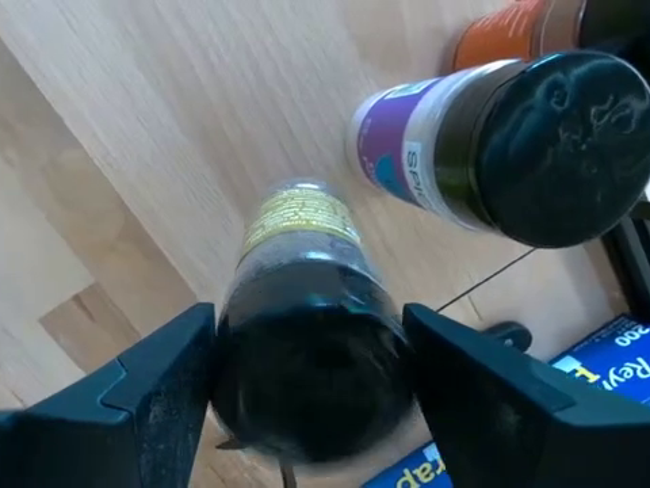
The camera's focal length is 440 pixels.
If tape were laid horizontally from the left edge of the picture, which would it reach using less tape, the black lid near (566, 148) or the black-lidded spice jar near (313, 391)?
the black-lidded spice jar

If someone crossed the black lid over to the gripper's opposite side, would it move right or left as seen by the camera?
left

